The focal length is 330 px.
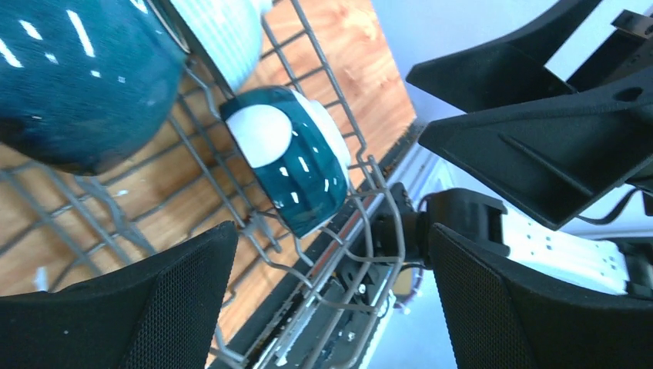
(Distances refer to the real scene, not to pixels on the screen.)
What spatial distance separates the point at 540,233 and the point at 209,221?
35.1cm

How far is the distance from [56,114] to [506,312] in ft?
0.52

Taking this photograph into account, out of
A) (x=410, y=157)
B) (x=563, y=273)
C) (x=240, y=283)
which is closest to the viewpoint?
(x=240, y=283)

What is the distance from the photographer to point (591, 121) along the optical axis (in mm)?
141

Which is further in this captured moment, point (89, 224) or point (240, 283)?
point (240, 283)

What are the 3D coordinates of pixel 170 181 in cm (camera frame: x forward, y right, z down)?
(24.3, -11.9, -0.4)

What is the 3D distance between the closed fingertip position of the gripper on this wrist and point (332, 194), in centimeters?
7.1

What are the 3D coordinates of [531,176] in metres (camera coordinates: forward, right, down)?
(0.161, 0.097, -0.006)

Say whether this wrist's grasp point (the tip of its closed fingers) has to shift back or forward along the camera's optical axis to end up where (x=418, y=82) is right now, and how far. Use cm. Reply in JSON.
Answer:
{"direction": "forward", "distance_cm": 7.8}

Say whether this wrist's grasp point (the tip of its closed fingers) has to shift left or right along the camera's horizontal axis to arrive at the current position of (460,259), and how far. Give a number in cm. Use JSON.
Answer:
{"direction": "right", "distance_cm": 4.3}

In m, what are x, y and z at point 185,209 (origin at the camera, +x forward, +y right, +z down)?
(0.248, -0.110, 0.016)

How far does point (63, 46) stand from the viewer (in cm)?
11.3

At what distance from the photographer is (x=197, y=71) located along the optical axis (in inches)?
10.74

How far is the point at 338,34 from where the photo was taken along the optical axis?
1.459 feet

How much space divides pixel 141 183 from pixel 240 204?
0.08 metres

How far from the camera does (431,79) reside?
0.23 metres

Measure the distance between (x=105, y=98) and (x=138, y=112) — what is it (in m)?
0.02

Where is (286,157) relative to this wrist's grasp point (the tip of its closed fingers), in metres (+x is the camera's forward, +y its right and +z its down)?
(0.048, -0.026, -0.036)

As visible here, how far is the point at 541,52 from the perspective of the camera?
21.0 centimetres

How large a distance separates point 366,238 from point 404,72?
0.37m

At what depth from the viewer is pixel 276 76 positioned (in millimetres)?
344

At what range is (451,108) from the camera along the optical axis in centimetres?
62.4

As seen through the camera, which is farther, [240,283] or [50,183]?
[240,283]

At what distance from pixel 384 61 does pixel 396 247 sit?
31.3 centimetres

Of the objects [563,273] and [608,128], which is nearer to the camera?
[608,128]

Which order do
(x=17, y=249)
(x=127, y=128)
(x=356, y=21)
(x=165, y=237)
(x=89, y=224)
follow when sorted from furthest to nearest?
(x=356, y=21) > (x=165, y=237) > (x=89, y=224) > (x=17, y=249) > (x=127, y=128)

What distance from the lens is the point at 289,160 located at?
0.20m
